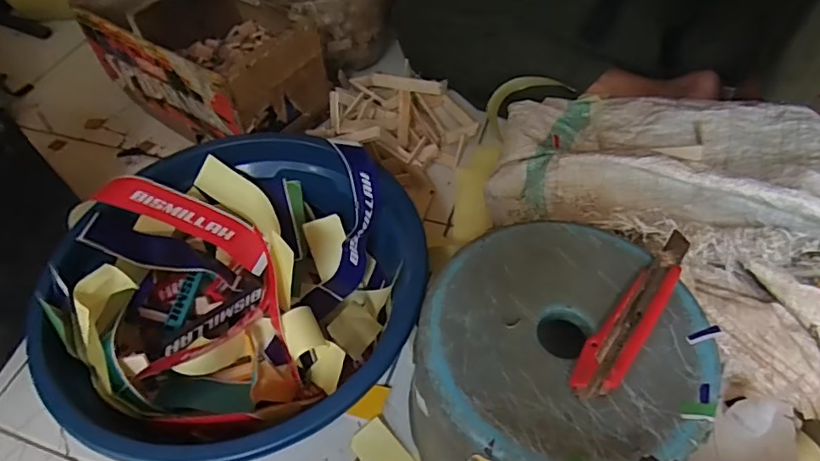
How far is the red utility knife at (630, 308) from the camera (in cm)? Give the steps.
Opposite edges: (679, 231), (582, 397)
True size across the line of sight ≈ 15.2 cm
Apparent size = √((679 - 582)² + (397 - 231)²) = 192 px
Focal length ≈ 540 px
Distance = focal length × true size / apparent size = 540 × 15.2 / 192 = 42.8 cm
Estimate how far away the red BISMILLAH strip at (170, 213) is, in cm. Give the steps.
Opposite edges: (103, 187), (267, 263)
True size across the line of sight ≈ 19.9 cm
Apparent size = √((267 - 103)² + (263 - 187)²) = 181 px
Distance = focal length × true size / apparent size = 540 × 19.9 / 181 = 59.4 cm
